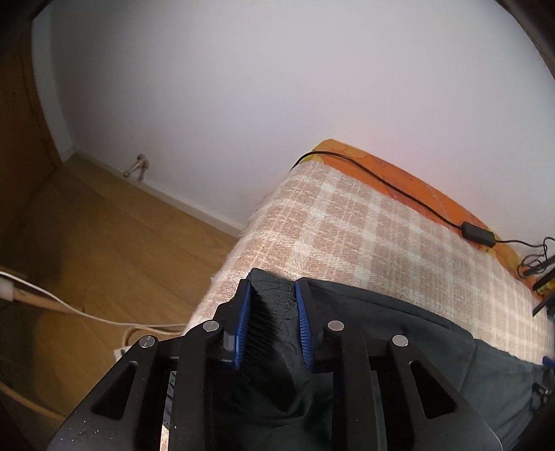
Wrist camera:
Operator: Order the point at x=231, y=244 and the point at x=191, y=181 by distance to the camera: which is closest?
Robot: the point at x=191, y=181
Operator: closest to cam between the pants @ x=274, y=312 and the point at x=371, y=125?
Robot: the pants @ x=274, y=312
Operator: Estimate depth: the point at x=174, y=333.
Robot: 0.374 meters
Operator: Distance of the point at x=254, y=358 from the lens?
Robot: 0.093 meters
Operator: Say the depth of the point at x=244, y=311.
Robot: 0.088 meters
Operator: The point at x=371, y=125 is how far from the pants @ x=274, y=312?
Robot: 0.216 meters
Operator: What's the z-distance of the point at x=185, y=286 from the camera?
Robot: 0.441 meters
